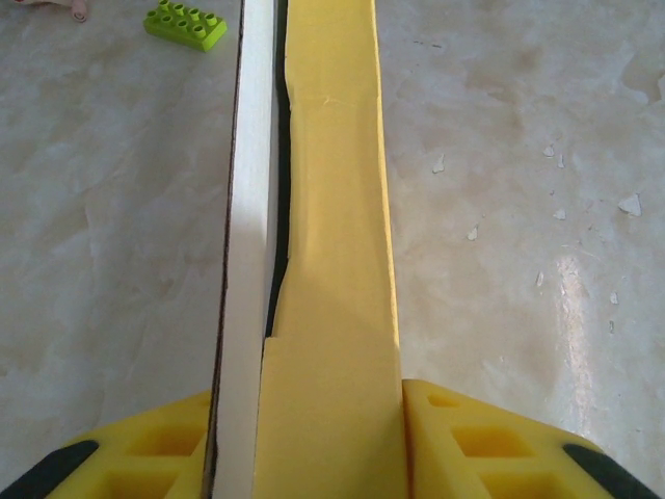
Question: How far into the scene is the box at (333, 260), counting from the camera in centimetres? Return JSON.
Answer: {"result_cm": 9}

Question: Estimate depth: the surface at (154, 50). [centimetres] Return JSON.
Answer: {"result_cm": 33}

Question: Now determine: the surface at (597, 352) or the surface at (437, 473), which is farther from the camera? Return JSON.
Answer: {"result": "surface at (597, 352)"}

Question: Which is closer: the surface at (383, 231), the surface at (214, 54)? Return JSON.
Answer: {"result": "surface at (383, 231)"}

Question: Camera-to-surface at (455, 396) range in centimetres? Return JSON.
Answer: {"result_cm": 8}

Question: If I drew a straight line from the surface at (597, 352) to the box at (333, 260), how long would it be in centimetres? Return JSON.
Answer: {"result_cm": 19}

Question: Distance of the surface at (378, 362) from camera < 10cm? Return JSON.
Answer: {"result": true}

